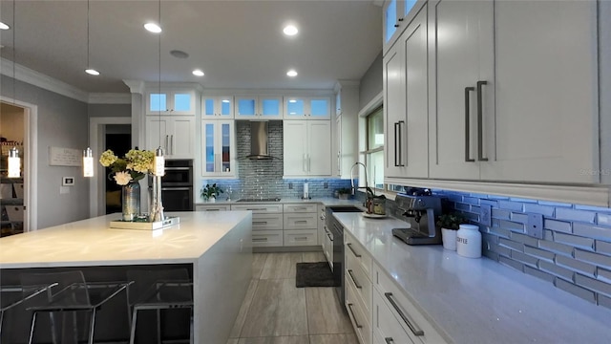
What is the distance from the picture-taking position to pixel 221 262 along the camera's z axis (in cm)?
187

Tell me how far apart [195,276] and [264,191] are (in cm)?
346

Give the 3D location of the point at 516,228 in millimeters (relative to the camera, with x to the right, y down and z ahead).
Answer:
(999, 268, 1215)

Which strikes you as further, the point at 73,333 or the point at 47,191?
the point at 47,191

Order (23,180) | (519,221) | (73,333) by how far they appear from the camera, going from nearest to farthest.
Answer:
(519,221) < (73,333) < (23,180)

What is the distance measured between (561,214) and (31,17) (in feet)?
13.8

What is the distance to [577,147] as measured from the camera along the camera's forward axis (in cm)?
62

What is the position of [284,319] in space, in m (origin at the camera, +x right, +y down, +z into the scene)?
(-0.20, 1.40, 2.44)

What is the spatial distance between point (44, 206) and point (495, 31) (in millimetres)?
5742

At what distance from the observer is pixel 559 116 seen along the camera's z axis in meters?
0.67

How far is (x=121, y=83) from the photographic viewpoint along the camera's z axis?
421 centimetres

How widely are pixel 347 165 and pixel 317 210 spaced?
925 mm

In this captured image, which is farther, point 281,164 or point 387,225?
point 281,164

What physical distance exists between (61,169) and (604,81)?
239 inches

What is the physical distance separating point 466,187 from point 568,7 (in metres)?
0.65

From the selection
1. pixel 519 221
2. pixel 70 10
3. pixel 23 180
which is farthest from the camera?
pixel 23 180

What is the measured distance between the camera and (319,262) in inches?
154

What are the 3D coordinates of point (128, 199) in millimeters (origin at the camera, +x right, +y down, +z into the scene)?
(-1554, 239, 2256)

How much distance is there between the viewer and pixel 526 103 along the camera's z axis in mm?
773

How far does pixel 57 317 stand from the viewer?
1879mm

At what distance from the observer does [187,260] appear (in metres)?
1.42

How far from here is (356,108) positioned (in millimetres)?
4176

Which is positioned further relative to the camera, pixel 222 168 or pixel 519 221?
pixel 222 168
